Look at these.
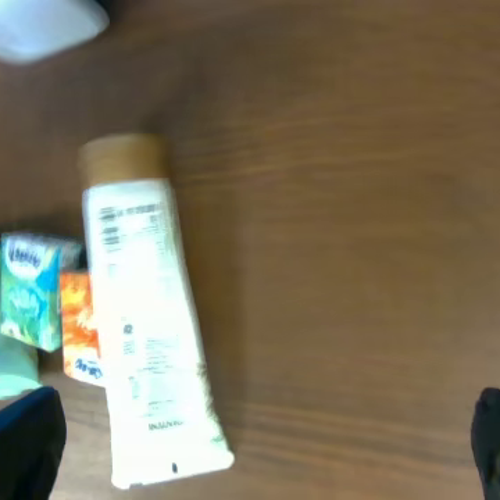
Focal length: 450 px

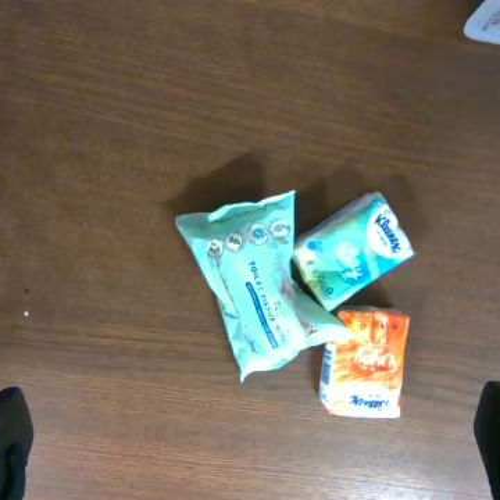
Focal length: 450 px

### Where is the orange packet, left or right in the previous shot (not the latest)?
left

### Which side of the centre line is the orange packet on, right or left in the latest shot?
right

